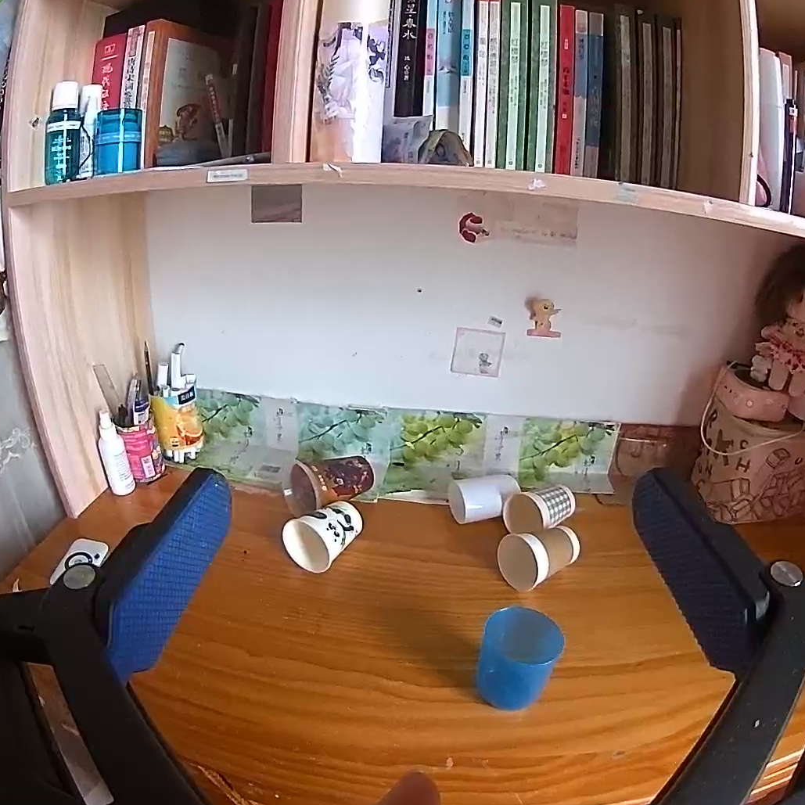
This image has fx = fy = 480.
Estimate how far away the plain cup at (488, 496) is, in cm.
66.7
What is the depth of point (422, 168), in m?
0.352
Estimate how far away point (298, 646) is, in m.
0.414
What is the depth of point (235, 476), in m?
0.705
